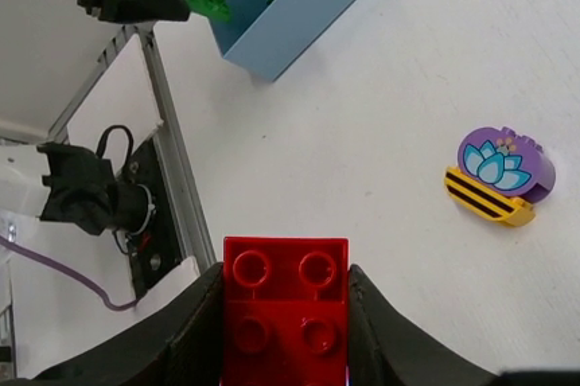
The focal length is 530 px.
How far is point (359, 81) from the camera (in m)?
0.50
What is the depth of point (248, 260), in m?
0.14
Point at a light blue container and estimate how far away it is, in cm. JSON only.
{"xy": [263, 38], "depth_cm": 51.9}
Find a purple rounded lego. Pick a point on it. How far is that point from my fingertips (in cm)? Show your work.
Where the fingertips would meet: pixel (287, 276), depth ≈ 14.9 cm
Purple rounded lego: pixel (502, 159), depth ≈ 36.3 cm
Ahead = object depth - fingertip depth = 36.3 - 14.9 = 21.4 cm
Right of the fingertips ≈ 13.9 cm
Down from the fingertips ≈ -5.7 cm
Total distance = √(ahead² + right² + down²) = √(21.4² + 13.9² + (-5.7)²) = 26.1 cm
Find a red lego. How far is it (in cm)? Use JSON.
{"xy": [287, 284], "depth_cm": 13.4}
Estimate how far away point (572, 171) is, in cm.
36.1
